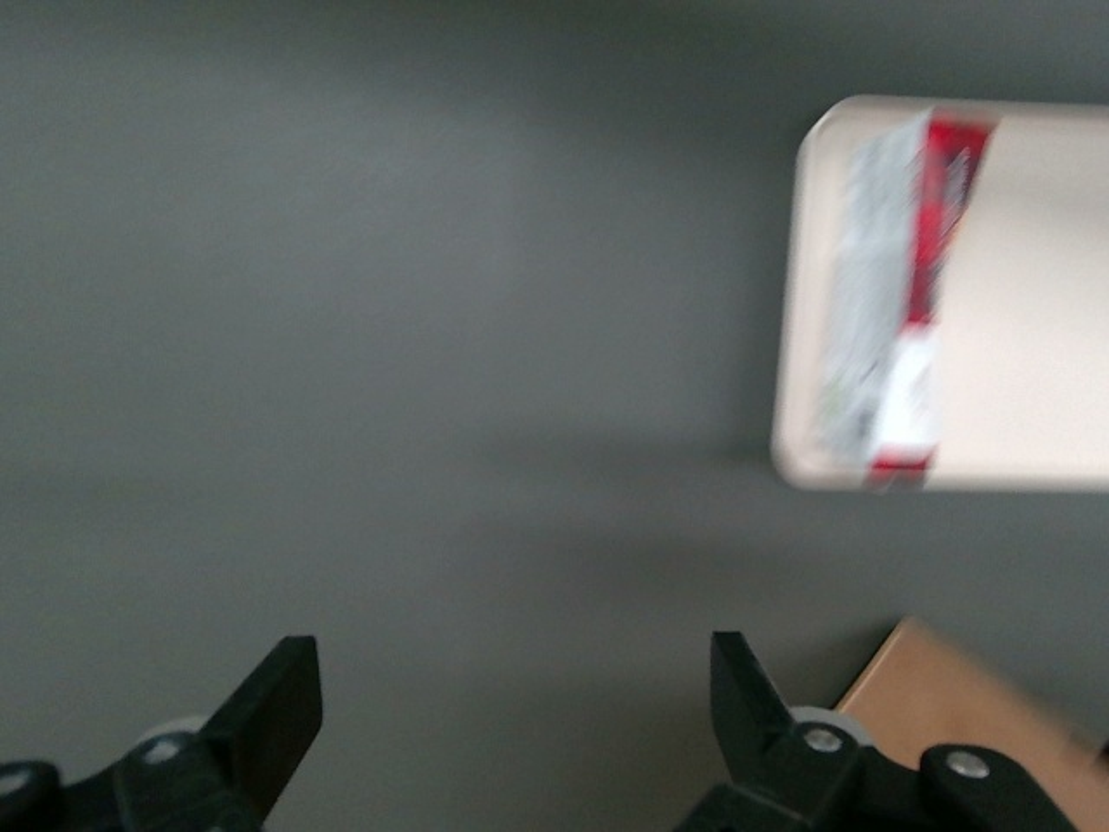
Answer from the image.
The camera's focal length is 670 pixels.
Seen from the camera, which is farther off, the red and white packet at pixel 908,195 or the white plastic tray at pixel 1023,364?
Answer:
Of the two, the red and white packet at pixel 908,195 and the white plastic tray at pixel 1023,364, the farther is the white plastic tray.
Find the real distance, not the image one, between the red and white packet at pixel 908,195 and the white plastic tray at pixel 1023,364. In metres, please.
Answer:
The red and white packet at pixel 908,195 and the white plastic tray at pixel 1023,364 sit about 0.207 meters from each other.
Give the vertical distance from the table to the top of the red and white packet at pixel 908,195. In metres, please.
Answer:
The top of the red and white packet at pixel 908,195 is 0.100 meters above the table.
